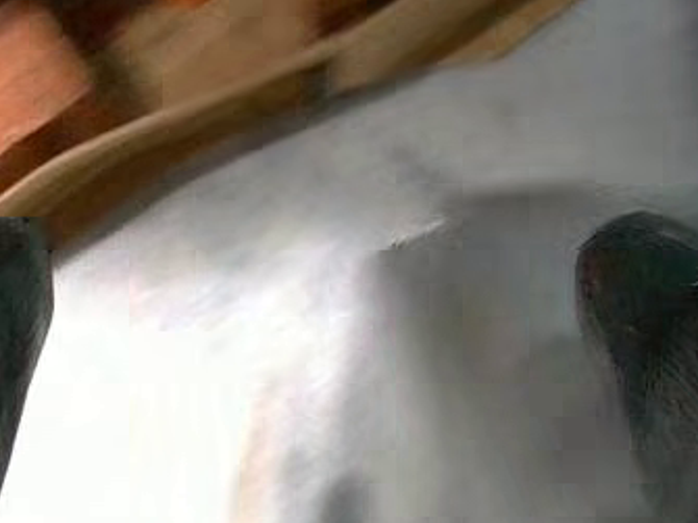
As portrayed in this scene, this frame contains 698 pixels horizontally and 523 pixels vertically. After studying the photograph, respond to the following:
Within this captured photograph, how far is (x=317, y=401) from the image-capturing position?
1.625 ft

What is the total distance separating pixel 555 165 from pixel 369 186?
115mm

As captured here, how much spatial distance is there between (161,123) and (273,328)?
139mm

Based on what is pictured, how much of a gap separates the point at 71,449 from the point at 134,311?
89 millimetres

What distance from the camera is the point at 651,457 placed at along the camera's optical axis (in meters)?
0.09

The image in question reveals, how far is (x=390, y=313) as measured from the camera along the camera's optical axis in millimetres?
508

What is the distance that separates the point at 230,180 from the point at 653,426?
468 millimetres

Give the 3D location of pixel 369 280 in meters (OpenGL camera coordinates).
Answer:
(0.011, -0.011, -0.515)

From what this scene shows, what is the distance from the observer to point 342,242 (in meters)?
0.52

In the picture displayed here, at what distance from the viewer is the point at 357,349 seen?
1.651 ft

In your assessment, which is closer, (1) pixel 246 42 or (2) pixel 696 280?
(2) pixel 696 280

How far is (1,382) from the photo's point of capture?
8.0 cm

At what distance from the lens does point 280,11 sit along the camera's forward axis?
54.2cm

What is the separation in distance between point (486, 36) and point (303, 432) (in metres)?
0.28

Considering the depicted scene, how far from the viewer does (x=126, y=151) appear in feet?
1.61

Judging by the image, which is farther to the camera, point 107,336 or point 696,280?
point 107,336

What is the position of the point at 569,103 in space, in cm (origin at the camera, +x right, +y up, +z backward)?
(13.9, 10.1, -54.4)

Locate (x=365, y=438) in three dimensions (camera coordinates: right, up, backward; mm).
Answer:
(8, -100, -488)

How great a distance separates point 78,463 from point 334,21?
30.7 centimetres

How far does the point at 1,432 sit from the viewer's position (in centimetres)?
8.2

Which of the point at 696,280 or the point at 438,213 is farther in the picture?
the point at 438,213
